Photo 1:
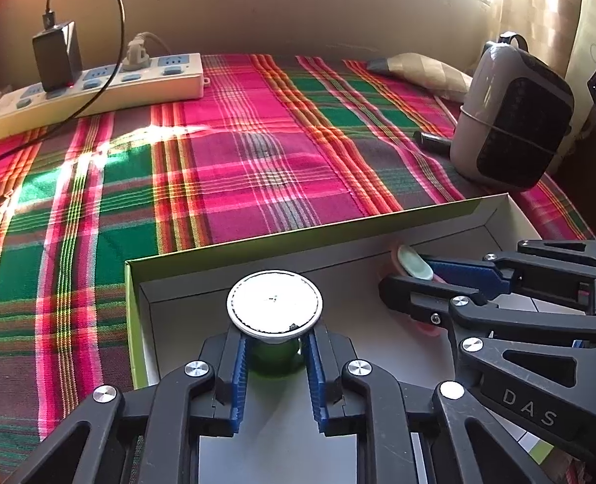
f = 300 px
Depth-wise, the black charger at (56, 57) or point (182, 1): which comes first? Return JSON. {"estimate": "black charger at (56, 57)"}
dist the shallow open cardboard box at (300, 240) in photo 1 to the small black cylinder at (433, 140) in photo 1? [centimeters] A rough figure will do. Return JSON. {"estimate_cm": 21}
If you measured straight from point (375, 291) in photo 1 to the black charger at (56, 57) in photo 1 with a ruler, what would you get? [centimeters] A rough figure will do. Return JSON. {"estimate_cm": 33}
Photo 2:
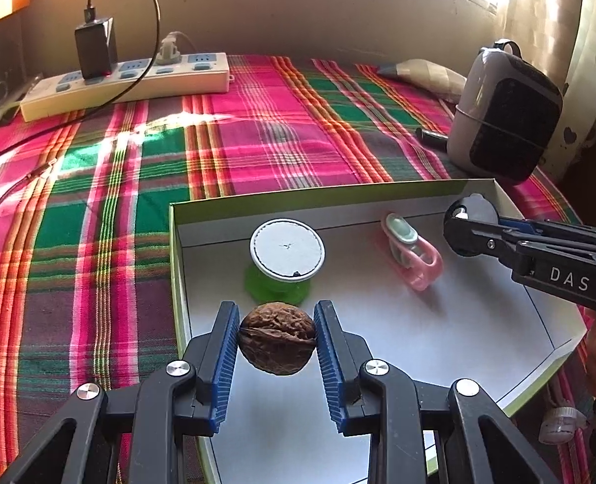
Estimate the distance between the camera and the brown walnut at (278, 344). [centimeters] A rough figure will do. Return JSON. {"estimate_cm": 11}
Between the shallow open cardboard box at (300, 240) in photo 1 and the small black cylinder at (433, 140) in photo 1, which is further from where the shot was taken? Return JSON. {"estimate": "small black cylinder"}
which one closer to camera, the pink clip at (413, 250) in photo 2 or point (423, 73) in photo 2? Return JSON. {"estimate": "pink clip at (413, 250) in photo 2"}
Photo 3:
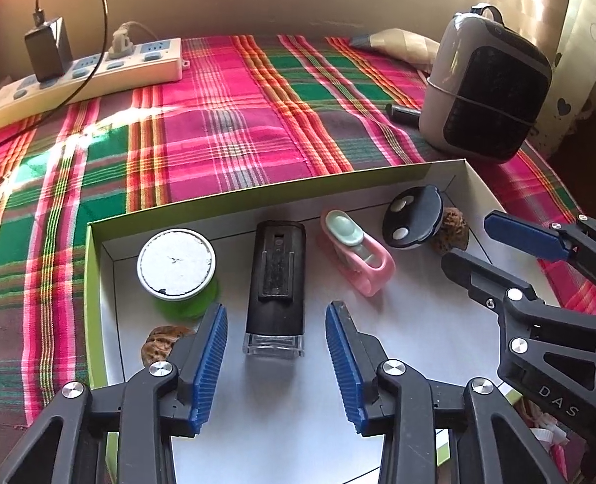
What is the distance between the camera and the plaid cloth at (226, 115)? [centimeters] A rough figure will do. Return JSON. {"estimate_cm": 23}
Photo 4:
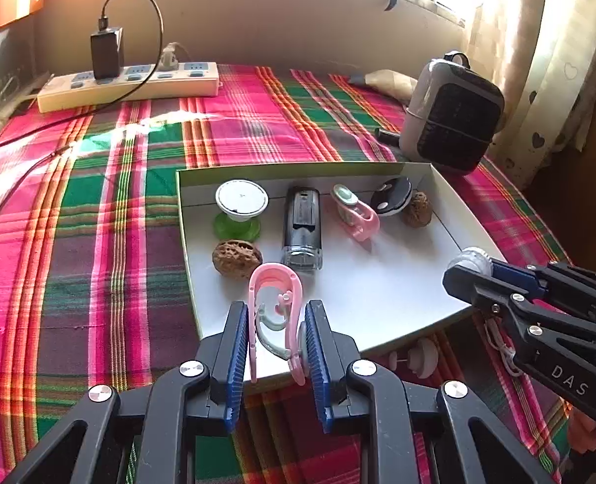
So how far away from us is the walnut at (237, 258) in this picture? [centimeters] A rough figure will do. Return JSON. {"estimate_cm": 17}
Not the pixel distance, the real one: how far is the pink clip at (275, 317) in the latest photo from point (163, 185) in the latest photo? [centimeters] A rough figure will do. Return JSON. {"estimate_cm": 17}
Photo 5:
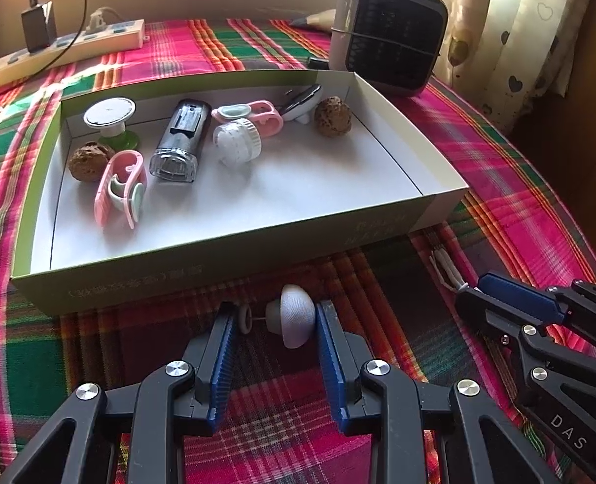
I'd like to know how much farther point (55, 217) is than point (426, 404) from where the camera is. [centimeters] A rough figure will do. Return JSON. {"estimate_cm": 7}
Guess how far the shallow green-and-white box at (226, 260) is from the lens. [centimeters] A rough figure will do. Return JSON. {"estimate_cm": 12}
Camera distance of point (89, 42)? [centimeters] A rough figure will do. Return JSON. {"estimate_cm": 25}
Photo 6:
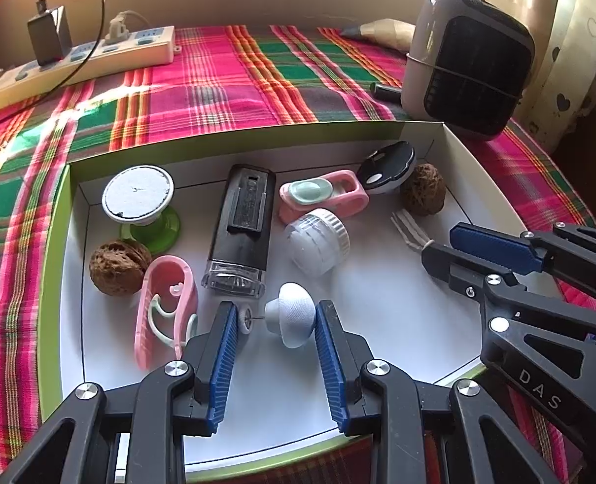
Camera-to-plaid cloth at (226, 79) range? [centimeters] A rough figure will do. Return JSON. {"estimate_cm": 25}
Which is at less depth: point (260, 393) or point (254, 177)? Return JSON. {"estimate": "point (260, 393)"}
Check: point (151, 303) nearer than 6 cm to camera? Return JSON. {"estimate": false}
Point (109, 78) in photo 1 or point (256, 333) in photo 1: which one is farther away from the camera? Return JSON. {"estimate": "point (109, 78) in photo 1"}
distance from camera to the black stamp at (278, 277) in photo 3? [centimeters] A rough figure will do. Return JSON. {"estimate_cm": 14}
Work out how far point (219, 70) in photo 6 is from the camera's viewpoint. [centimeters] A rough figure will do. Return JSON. {"estimate_cm": 26}
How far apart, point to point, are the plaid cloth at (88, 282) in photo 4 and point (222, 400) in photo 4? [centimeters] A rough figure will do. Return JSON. {"estimate_cm": 15}
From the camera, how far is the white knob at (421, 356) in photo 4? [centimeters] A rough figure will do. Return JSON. {"estimate_cm": 16}
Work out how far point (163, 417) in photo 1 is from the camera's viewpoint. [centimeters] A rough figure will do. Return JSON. {"estimate_cm": 6}
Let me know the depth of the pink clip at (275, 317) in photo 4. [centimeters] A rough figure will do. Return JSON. {"estimate_cm": 12}
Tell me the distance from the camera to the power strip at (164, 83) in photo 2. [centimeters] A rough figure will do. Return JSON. {"estimate_cm": 26}
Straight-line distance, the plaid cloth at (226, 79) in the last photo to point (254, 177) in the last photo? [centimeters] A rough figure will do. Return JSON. {"estimate_cm": 16}
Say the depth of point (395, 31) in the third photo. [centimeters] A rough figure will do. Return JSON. {"estimate_cm": 36}
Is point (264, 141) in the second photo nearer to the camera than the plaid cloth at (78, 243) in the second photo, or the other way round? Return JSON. {"estimate": "plaid cloth at (78, 243) in the second photo"}
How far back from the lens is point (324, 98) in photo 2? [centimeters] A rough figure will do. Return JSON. {"estimate_cm": 32}
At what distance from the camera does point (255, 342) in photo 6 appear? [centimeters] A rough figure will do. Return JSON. {"estimate_cm": 13}
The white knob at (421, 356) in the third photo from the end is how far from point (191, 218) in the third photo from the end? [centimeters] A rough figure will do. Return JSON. {"estimate_cm": 18}
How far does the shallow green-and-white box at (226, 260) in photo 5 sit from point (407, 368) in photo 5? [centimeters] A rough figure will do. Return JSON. {"estimate_cm": 10}
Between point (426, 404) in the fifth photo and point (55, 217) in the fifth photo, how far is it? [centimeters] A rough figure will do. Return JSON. {"estimate_cm": 19}
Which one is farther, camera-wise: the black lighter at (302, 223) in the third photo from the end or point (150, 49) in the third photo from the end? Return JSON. {"estimate": "point (150, 49) in the third photo from the end"}
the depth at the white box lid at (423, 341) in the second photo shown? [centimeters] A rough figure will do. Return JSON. {"estimate_cm": 15}
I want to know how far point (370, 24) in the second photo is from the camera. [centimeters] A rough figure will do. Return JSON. {"estimate_cm": 43}
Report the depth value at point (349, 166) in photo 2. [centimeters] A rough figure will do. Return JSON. {"estimate_cm": 24}
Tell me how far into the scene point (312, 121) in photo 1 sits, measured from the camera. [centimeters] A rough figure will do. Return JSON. {"estimate_cm": 26}
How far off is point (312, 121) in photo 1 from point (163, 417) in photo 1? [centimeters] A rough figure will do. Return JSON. {"estimate_cm": 26}
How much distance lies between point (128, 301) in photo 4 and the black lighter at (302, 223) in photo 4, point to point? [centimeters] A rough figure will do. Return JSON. {"estimate_cm": 12}
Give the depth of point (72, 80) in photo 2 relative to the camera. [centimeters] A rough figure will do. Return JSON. {"estimate_cm": 24}
